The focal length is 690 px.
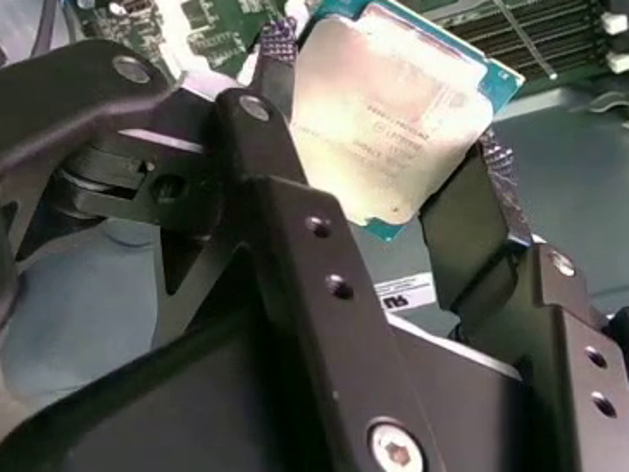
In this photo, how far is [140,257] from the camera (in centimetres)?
33.9

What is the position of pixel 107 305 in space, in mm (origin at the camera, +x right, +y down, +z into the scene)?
(-94, 31, 317)

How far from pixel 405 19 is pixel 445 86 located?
16mm

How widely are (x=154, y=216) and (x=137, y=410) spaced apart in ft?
0.157

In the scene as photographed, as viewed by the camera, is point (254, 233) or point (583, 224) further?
point (583, 224)

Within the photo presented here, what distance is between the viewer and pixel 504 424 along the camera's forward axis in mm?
85

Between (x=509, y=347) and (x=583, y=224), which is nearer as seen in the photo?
(x=509, y=347)

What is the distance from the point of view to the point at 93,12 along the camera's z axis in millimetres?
307

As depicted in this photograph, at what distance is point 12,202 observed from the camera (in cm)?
8.2

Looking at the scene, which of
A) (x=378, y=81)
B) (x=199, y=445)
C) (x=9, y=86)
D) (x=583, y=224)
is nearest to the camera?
(x=199, y=445)

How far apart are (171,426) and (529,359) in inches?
2.18

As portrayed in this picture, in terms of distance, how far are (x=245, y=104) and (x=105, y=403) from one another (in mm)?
59

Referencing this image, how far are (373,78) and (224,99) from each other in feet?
0.127

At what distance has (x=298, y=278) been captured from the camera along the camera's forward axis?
7.7cm

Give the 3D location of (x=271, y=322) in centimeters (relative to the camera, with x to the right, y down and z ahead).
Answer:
(-0.5, 1.0, 7.8)

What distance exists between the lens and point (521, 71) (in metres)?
0.316

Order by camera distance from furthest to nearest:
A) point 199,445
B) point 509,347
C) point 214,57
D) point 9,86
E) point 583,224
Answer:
1. point 214,57
2. point 583,224
3. point 509,347
4. point 9,86
5. point 199,445

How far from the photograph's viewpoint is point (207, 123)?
0.110m

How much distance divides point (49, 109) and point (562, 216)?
0.223 metres

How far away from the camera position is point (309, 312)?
0.073 meters

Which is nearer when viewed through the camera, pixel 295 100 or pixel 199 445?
pixel 199 445

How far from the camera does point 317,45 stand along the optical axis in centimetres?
13.3

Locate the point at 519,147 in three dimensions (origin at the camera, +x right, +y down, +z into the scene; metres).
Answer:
(0.093, -0.041, 0.308)
